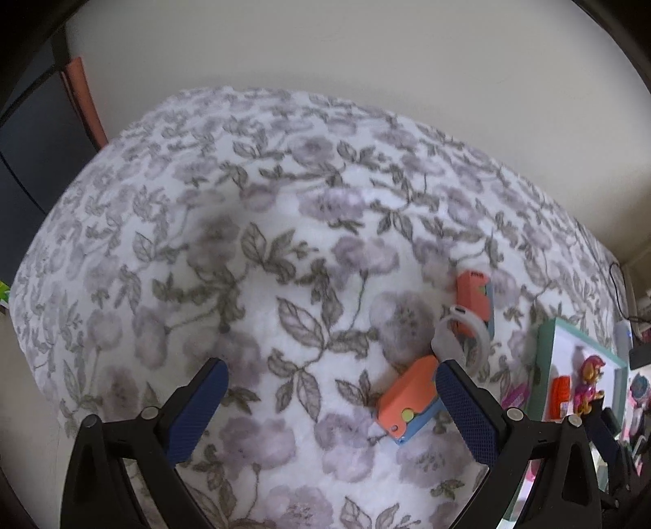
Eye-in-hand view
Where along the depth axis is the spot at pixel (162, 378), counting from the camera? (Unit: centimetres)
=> 17.8 cm
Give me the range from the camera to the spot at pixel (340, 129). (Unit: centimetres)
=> 33.3 cm
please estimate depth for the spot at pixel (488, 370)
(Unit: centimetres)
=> 20.1 cm
